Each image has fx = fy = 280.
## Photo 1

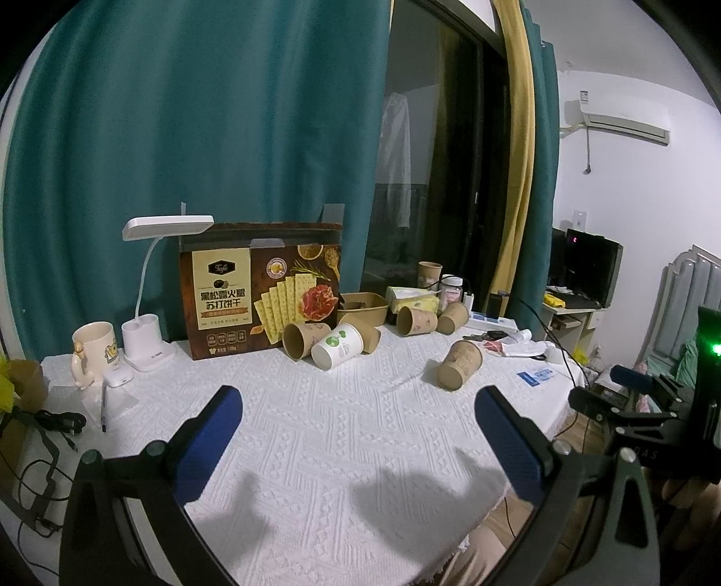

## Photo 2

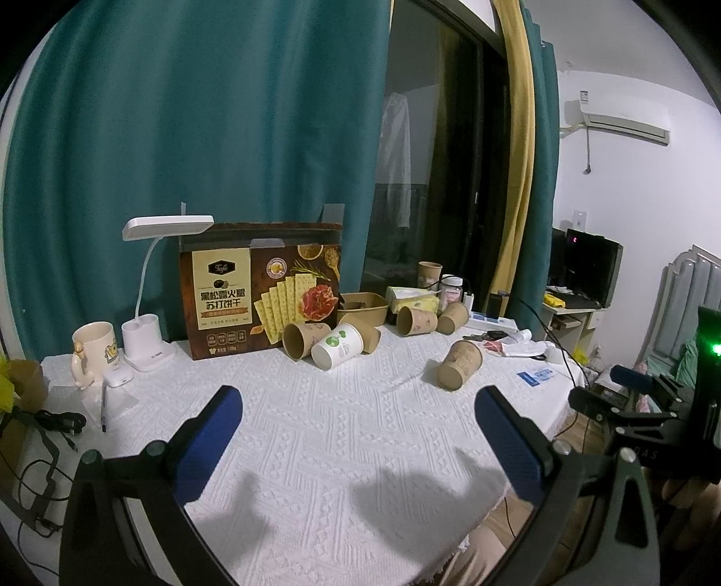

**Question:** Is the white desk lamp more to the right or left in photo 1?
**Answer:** left

